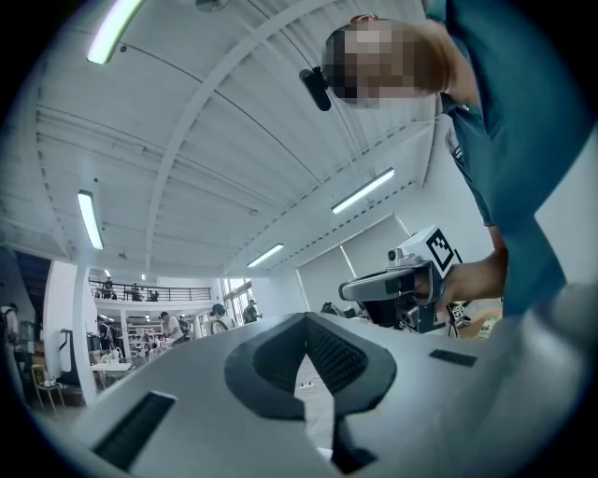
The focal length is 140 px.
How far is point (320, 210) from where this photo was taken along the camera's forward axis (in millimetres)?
2848

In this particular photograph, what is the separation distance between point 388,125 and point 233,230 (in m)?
3.012

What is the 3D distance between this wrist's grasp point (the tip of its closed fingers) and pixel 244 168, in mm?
1811

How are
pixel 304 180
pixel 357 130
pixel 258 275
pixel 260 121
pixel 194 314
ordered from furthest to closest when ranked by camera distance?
pixel 194 314
pixel 258 275
pixel 304 180
pixel 357 130
pixel 260 121

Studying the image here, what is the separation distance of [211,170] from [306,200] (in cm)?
154.2

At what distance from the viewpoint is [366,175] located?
7.546 ft

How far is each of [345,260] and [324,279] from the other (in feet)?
2.830

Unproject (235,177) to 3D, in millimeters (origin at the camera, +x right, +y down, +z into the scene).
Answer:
(-814, -791, 1577)

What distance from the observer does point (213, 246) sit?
2703 mm

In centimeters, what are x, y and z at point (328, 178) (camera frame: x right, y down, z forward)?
(42.7, -99.9, 212.1)

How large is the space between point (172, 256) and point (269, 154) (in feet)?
9.513

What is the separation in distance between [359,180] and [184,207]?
2854 mm

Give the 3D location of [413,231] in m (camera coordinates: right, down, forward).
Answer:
(2.770, -0.257, 2.971)

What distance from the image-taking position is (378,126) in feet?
4.729

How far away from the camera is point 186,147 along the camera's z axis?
1020 millimetres

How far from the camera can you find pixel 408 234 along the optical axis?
9.957 ft

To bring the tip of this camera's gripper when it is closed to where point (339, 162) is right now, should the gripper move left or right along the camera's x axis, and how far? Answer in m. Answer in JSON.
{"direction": "right", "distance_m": 0.549}

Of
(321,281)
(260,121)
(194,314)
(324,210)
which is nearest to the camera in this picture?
(260,121)

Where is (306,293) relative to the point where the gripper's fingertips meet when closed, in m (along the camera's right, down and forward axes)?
(0.134, 1.633, 4.285)

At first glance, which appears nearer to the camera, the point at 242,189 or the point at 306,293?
the point at 242,189

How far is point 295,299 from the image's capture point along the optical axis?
4.451 meters

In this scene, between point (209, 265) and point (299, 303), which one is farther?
point (299, 303)

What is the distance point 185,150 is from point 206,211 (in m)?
0.964

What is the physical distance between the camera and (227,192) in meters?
1.720

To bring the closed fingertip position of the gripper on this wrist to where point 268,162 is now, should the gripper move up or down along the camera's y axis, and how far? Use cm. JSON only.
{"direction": "up", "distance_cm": 100.4}

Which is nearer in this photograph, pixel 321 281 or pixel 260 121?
pixel 260 121

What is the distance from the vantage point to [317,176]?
2.018 metres
